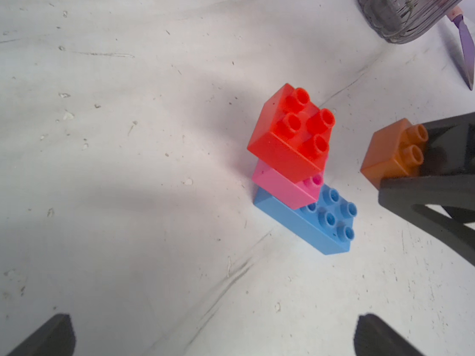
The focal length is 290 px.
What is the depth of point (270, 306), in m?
0.162
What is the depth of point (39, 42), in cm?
14.7
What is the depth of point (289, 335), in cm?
16.2
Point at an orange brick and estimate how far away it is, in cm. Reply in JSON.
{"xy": [394, 158], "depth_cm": 13.8}
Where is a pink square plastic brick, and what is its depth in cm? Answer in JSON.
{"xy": [297, 195], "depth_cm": 15.4}
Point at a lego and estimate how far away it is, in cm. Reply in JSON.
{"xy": [289, 142], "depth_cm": 12.9}
